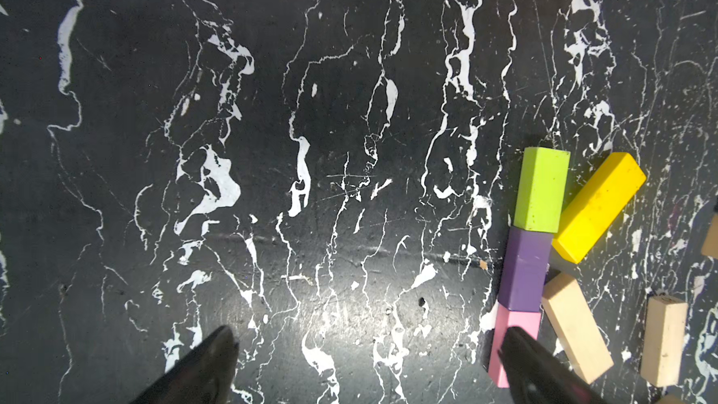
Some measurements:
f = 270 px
Aligning the fingers with the lime green block at (545, 162), as seen in the wrist camera, takes a vertical move of 1 centimetre up.
In the pointing direction, the distance still to close between the jaws and the pink block at (516, 316) is 9 centimetres.
The lateral correction needed for the pink block at (516, 316) is to the right.
The photo places the tan block at (567, 309) at a depth of 22 centimetres.
